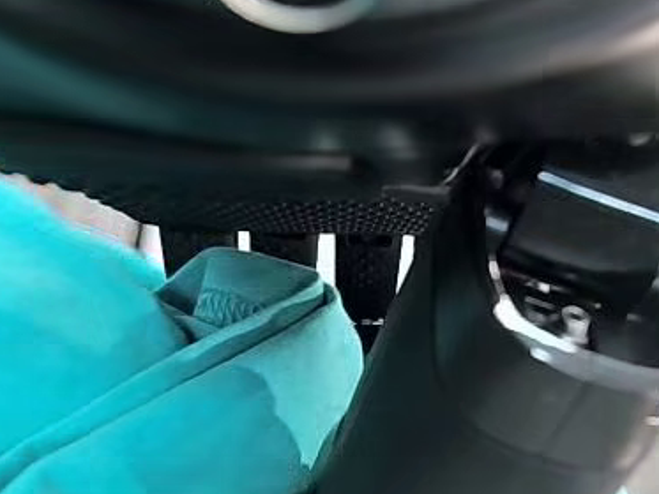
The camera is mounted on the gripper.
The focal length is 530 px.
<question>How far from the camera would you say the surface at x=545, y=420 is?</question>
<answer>5.3 cm</answer>
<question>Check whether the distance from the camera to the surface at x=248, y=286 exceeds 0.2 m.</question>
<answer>no</answer>
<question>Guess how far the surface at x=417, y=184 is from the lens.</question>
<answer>6.3 cm</answer>
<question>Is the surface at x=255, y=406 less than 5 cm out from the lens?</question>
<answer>no</answer>
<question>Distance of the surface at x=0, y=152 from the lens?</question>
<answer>6.4 cm</answer>
